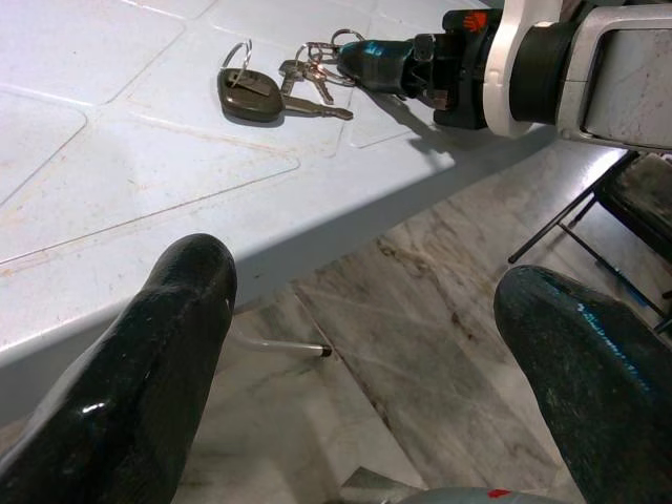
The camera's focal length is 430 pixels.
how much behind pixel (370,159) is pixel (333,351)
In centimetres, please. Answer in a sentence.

The range offset of pixel (333,351) beyond pixel (370,159) is 72.9 centimetres.

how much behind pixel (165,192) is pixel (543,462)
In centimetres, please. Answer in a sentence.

The range offset of pixel (543,462) beyond pixel (165,192) is 79.3 centimetres.

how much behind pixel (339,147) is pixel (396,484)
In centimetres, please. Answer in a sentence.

The range offset of pixel (396,484) beyond pixel (339,147) is 62.1 centimetres.

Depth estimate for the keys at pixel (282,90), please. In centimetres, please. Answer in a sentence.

The keys at pixel (282,90) appears at a camera distance of 23.8 centimetres.

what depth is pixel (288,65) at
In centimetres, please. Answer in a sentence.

Relative to the camera, pixel (288,65) sits at a depth of 25.7 centimetres.

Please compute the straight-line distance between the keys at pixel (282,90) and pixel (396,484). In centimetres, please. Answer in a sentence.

The Euclidean distance from the keys at pixel (282,90) to pixel (396,484) measures 83.3 centimetres.

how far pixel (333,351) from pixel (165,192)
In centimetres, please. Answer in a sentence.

The actual distance between pixel (333,351) and pixel (165,192) is close to 82.6 centimetres.

